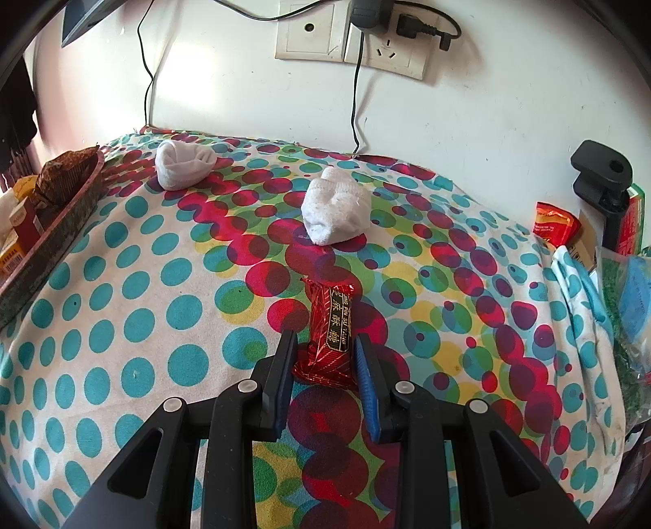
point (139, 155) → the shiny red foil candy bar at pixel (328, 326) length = 38 cm.
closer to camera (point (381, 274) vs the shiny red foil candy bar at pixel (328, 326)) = The shiny red foil candy bar at pixel (328, 326).
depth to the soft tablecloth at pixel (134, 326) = 12 cm.
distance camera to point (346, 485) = 8 cm.
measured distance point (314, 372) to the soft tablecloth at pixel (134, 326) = 12 cm.
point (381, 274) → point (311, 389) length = 9 cm.
